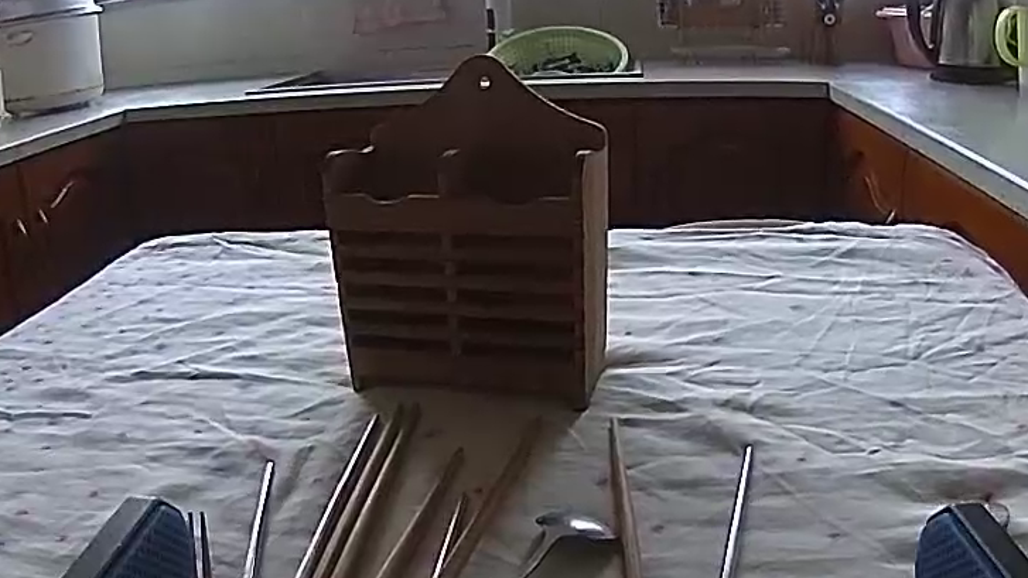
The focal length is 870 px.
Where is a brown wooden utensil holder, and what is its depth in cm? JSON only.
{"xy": [471, 216], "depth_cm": 45.5}
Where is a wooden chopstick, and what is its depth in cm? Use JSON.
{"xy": [620, 484], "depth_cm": 38.8}
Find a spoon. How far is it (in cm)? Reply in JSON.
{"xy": [557, 529], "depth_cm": 34.6}
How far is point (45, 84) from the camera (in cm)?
169.6
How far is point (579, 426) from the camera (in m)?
0.448
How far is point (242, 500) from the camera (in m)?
0.382
